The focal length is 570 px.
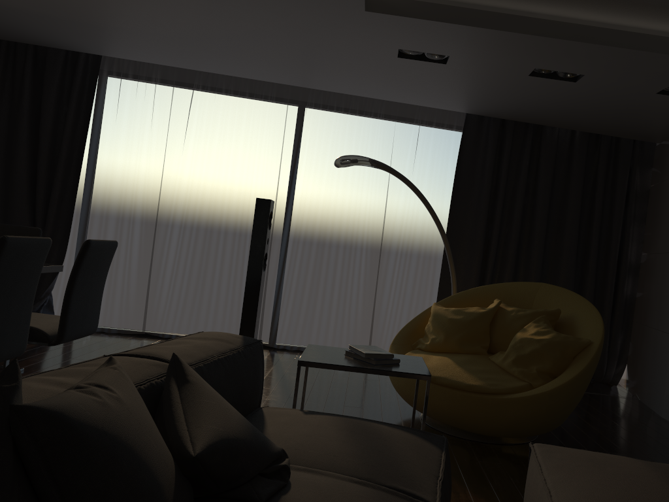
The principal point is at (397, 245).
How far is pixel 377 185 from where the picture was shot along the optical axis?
5.83 metres

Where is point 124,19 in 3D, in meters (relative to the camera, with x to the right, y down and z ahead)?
(-1.93, -1.60, 4.07)

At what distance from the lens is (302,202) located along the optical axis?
575 cm

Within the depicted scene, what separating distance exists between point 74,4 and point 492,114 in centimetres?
344

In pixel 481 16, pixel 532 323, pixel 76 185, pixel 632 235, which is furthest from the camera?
pixel 632 235

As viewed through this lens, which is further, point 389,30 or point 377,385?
point 377,385

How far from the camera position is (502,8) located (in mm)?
3594

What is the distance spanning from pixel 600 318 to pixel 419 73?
2265mm

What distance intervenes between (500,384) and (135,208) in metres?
3.90

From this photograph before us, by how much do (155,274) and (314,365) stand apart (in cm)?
359

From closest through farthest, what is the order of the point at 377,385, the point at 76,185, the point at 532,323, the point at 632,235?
the point at 532,323 < the point at 377,385 < the point at 76,185 < the point at 632,235

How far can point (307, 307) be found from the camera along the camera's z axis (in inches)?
227

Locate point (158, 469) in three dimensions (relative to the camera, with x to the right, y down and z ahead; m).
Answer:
(-0.48, 0.45, 1.15)

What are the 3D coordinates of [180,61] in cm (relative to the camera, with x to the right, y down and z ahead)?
(-186, -157, 493)

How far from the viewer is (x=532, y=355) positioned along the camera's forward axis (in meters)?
3.56

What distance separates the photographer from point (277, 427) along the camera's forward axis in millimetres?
2005

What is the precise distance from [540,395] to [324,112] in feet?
12.1

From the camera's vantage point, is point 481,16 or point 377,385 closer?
point 481,16

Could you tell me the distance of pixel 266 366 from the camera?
193 inches

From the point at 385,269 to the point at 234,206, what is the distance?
5.32ft

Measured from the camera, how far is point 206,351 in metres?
2.00

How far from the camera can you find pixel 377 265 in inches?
230

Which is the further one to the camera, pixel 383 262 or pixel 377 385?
pixel 383 262
